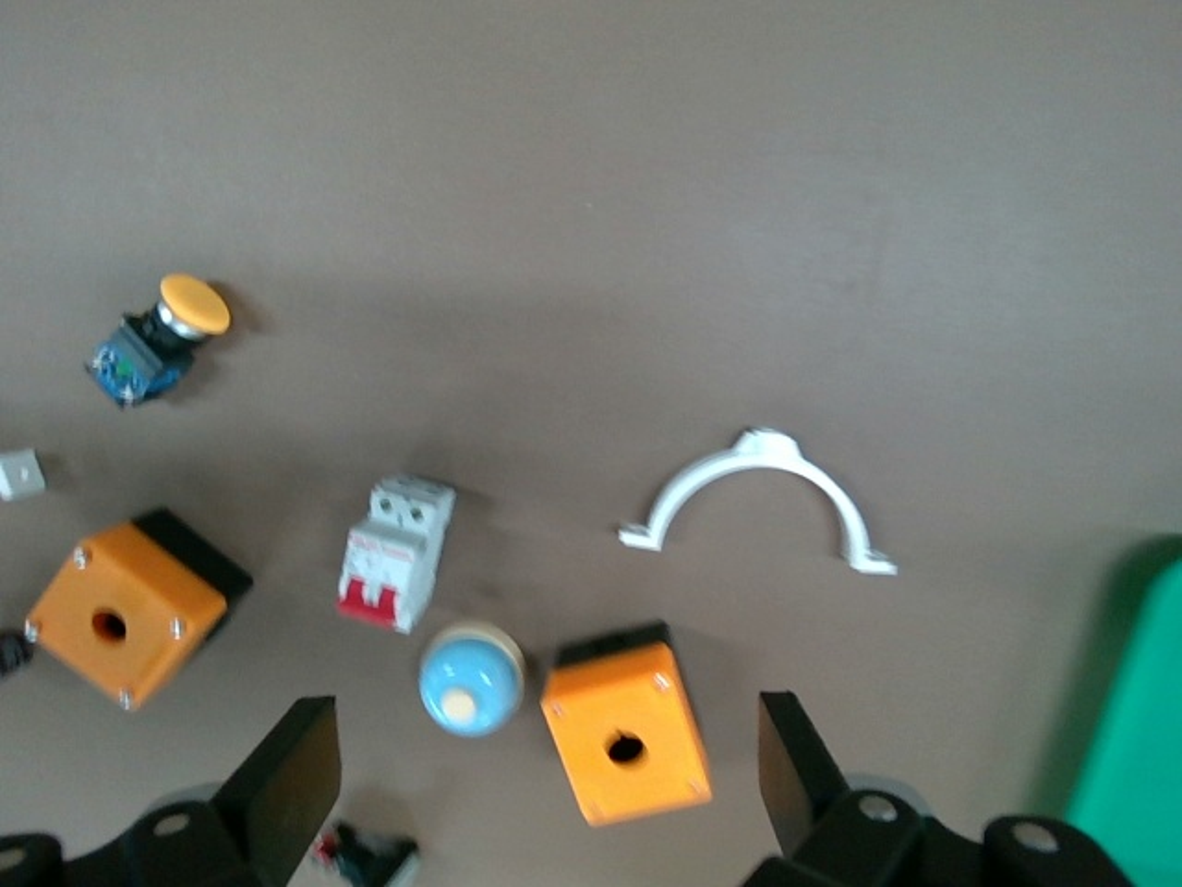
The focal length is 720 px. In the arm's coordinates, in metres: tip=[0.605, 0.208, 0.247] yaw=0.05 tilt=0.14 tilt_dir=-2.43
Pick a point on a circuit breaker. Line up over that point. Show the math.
Circuit breaker: pixel (396, 546)
Going straight down, the gripper lands at: (620, 460)
Error right in the image ≈ -0.113 m
Error up in the image ≈ -0.032 m
Image right, in the arm's axes = (cos(yaw), sin(yaw)) = (cos(0.05), sin(0.05)) = (0.999, 0.050)
Image up, in the arm's axes = (-sin(yaw), cos(yaw)) = (-0.050, 0.999)
Move = error right * image right + error up * image up = -0.113 * (0.999, 0.050) + (-0.032) * (-0.050, 0.999) = (-0.111, -0.038) m
Goal = tip + move = (0.605, 0.208) + (-0.111, -0.038) = (0.494, 0.170) m
Length of the move = sqrt((-0.111)^2 + (-0.038)^2) = 0.117 m
Already lined up (within 0.02 m)? 0.117 >= 0.02, so no
